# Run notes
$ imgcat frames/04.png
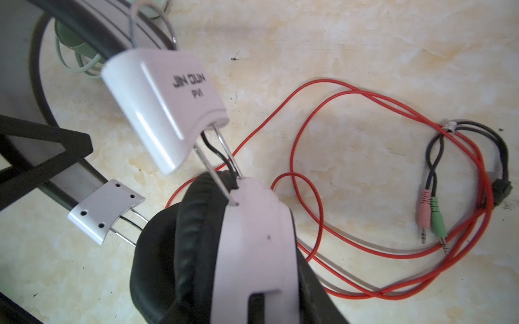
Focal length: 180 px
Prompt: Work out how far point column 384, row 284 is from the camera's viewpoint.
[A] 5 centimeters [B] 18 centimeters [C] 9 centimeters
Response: [B] 18 centimeters

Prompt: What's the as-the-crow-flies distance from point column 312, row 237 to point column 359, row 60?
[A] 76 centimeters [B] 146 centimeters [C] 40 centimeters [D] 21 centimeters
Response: [D] 21 centimeters

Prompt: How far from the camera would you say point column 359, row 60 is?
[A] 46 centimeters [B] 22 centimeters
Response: [B] 22 centimeters

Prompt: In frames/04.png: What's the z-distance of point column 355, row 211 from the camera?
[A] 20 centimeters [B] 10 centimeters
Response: [A] 20 centimeters

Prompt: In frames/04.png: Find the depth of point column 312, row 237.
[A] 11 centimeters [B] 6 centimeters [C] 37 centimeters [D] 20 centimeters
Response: [D] 20 centimeters

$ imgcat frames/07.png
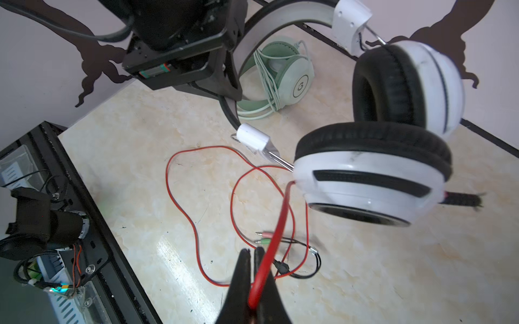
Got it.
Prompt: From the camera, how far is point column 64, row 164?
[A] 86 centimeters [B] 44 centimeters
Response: [B] 44 centimeters

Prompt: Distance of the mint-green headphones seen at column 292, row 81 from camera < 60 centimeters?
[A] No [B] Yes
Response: [B] Yes

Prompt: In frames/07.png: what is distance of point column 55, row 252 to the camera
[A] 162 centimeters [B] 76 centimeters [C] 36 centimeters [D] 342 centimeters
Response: [C] 36 centimeters

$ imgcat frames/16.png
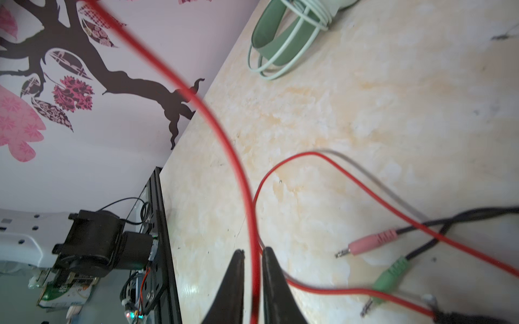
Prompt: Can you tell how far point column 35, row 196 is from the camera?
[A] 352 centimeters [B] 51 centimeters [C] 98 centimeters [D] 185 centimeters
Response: [B] 51 centimeters

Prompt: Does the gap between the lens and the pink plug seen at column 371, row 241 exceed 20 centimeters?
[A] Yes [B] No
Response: [B] No

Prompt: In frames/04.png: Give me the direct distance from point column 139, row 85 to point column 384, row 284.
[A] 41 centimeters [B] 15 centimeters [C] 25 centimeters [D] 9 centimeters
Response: [C] 25 centimeters

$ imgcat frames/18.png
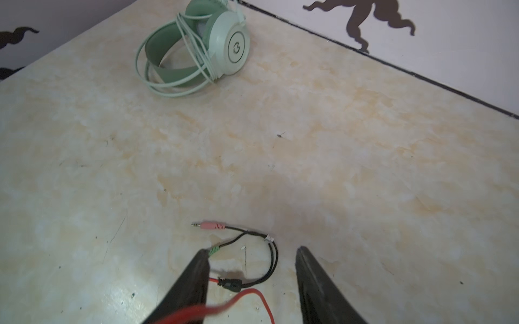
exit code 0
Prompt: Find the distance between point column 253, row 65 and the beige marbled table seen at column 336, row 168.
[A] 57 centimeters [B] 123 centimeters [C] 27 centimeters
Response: [C] 27 centimeters

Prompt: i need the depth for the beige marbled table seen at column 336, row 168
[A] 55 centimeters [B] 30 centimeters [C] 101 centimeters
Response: [B] 30 centimeters

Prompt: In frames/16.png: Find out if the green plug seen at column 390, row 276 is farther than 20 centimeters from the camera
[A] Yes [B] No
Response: [B] No

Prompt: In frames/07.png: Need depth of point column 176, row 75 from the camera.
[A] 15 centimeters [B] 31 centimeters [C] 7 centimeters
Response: [A] 15 centimeters

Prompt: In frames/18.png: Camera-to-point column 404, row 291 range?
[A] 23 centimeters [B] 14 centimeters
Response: [A] 23 centimeters

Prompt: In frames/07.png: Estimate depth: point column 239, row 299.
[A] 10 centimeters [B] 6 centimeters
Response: [B] 6 centimeters

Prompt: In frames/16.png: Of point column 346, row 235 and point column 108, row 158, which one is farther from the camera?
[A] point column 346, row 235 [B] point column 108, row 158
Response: [B] point column 108, row 158

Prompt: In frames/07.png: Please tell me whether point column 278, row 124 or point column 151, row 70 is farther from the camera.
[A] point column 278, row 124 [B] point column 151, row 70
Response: [A] point column 278, row 124

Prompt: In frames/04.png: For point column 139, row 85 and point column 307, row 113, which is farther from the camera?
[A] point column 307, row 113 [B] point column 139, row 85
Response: [A] point column 307, row 113

